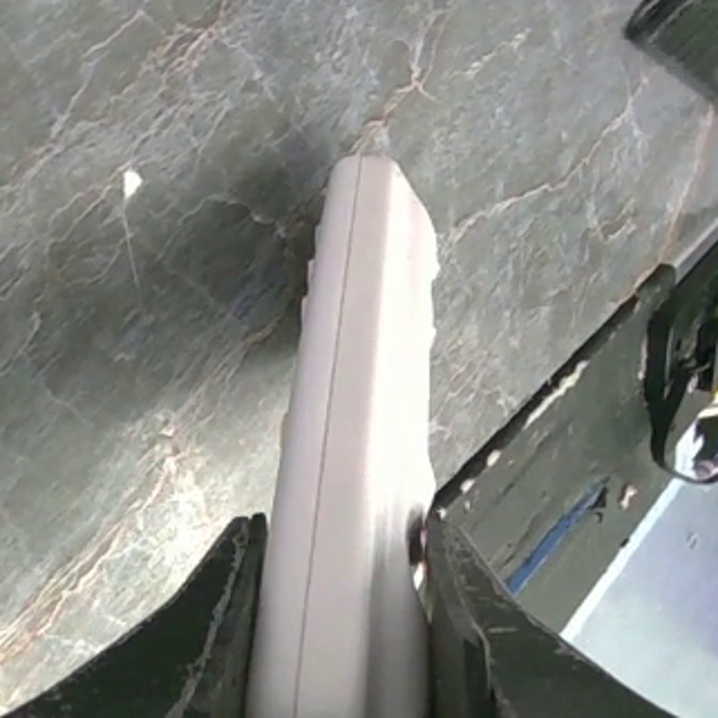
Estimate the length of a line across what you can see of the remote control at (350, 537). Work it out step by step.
Actual span ≈ 2.0 cm
Edges: (269, 532), (419, 543)
Span in the image = sqrt((419 - 269)^2 + (543 - 532)^2) = 150 px
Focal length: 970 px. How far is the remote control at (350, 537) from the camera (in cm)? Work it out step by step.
Depth = focal length * actual span / span in the image = 970 * 2.0 / 150 = 12.9 cm
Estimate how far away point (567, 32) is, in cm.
26.8
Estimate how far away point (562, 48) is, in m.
0.267
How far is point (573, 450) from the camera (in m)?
0.350
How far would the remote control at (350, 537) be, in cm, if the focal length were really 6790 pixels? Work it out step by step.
Depth = focal length * actual span / span in the image = 6790 * 2.0 / 150 = 90.5 cm
